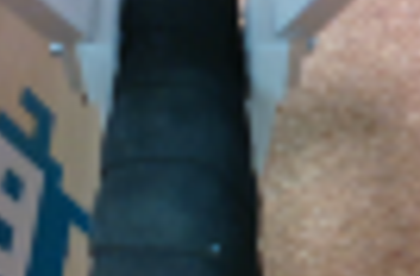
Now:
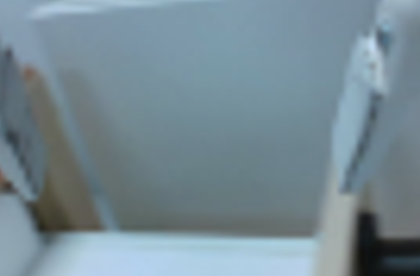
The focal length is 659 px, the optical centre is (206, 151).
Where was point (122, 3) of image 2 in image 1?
out of view
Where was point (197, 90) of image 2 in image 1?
out of view
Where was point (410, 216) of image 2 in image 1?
out of view
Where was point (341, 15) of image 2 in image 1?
out of view
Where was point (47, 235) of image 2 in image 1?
out of view
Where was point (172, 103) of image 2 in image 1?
out of view
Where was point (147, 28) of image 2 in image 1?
out of view
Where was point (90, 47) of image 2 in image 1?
out of view
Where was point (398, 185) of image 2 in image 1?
out of view
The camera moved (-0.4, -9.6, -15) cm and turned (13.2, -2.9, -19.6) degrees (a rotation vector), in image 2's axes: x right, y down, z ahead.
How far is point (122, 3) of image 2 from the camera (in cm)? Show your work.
In image 1: out of view, so can't triangulate
Depth by eye ~ 46.4 cm
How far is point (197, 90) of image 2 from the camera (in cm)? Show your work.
In image 1: out of view, so can't triangulate
Depth by eye ~ 49.3 cm
